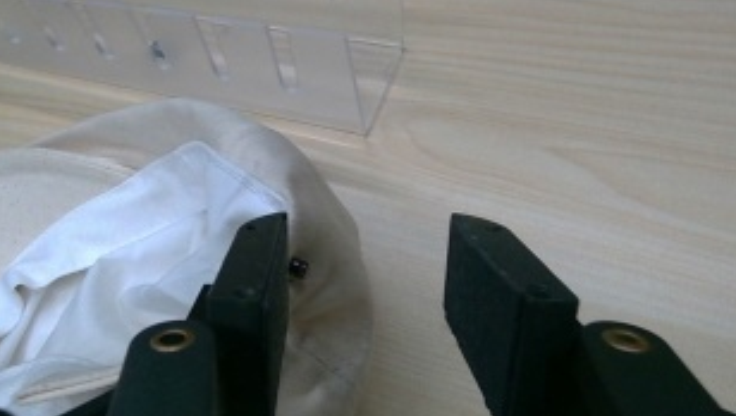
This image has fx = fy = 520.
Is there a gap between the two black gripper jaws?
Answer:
Yes, there is.
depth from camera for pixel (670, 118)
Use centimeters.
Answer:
Maybe 24.7 centimeters.
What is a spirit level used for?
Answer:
A spirit level is used to check whether a surface is perfectly horizontal or vertical.
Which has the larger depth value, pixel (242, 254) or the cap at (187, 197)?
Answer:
The cap at (187, 197) is the more distant one.
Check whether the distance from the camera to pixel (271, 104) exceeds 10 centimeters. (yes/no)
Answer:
yes
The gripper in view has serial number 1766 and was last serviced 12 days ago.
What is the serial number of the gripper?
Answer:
The gripper's serial number is 1766.
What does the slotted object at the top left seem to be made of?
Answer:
It seems to be made of clear plastic.
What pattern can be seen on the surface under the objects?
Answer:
It has a pale wood-grain pattern of fine streaks.
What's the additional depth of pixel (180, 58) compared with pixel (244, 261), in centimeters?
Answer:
17.2 centimeters behind.
